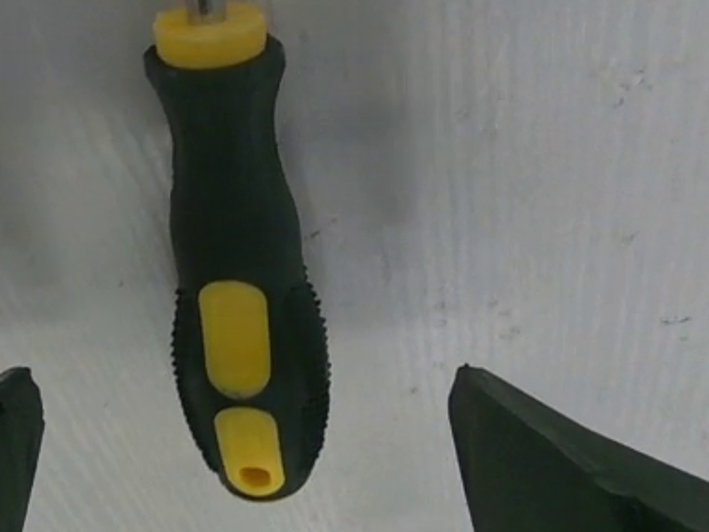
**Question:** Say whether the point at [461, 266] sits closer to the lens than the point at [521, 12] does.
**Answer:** no

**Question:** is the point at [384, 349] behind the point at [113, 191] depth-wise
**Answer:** yes

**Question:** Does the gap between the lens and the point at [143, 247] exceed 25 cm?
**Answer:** no

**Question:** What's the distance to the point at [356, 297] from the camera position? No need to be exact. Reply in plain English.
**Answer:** Close to 17 cm.

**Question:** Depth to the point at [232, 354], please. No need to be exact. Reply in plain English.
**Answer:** It's about 14 cm away.

